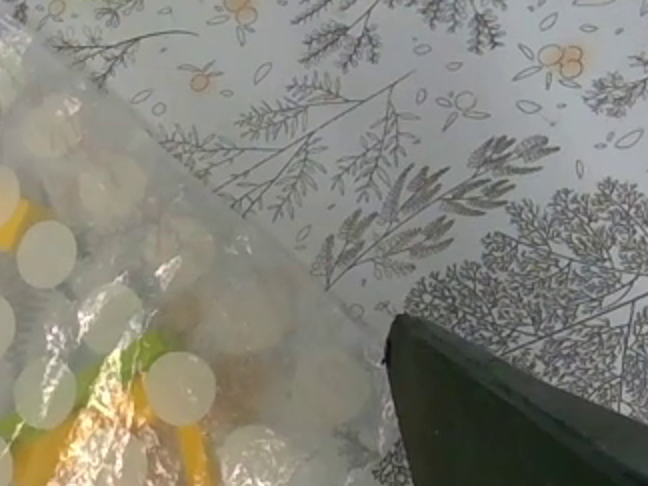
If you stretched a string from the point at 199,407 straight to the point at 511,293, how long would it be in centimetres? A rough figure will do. 13
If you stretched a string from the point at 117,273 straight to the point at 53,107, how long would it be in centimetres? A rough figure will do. 9
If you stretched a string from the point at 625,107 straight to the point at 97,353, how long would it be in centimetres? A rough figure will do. 23
